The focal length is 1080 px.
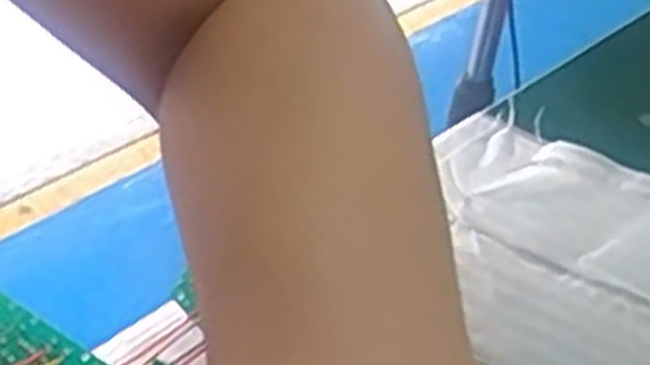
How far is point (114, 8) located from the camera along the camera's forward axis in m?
0.321

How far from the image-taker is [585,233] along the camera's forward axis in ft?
1.251

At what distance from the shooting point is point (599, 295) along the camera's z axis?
0.356 m

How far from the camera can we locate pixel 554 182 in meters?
0.409

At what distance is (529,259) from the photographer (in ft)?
1.219

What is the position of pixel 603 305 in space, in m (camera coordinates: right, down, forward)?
(0.093, 0.041, 0.352)

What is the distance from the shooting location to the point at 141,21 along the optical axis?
32.2cm

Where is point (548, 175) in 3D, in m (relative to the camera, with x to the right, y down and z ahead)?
(0.087, -0.003, 0.413)

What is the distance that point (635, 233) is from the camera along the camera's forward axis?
0.380 meters

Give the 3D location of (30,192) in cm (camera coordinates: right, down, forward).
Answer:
(-40.7, 1.5, 154.1)

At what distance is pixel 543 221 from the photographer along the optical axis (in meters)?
0.389

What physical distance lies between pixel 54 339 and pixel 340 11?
4.74 inches

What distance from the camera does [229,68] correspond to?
0.295 m
